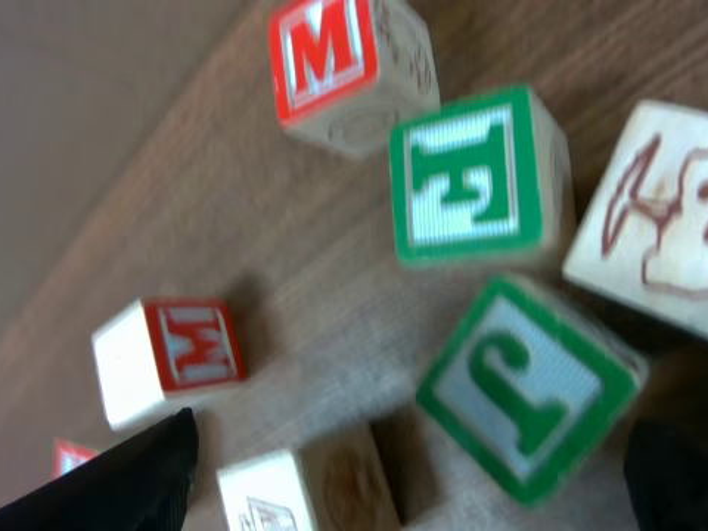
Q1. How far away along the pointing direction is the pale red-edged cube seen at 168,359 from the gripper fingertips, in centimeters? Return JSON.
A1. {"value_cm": 4.3}

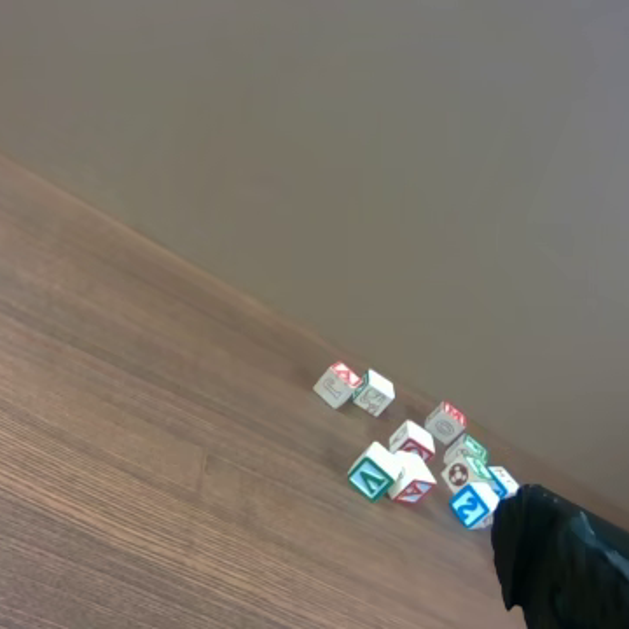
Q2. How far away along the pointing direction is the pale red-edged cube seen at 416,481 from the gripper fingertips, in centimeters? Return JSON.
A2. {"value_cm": 28.3}

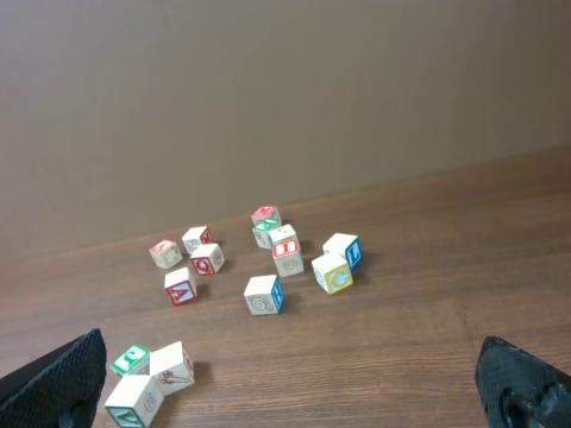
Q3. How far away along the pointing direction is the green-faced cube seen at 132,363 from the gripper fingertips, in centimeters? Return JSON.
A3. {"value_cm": 18.7}

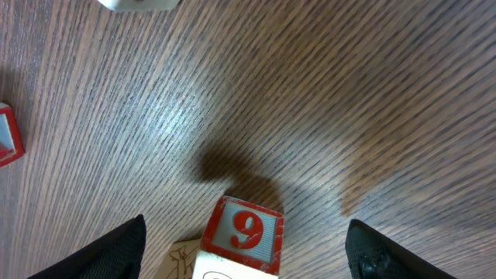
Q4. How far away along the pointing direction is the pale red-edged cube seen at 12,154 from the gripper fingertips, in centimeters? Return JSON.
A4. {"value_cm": 3.6}

